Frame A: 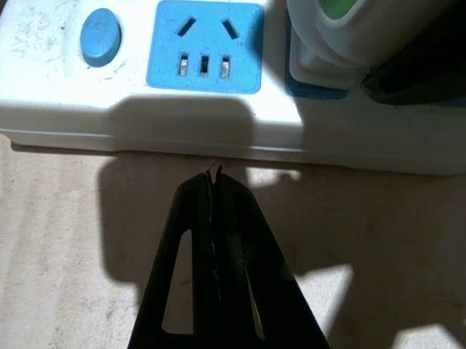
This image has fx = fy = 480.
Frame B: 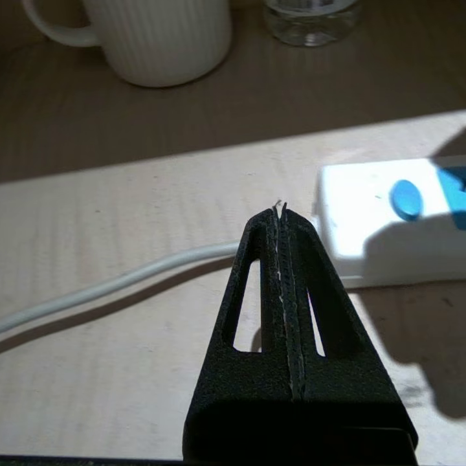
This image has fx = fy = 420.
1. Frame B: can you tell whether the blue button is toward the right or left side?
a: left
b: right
b: right
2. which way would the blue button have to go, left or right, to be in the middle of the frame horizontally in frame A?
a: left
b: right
b: right
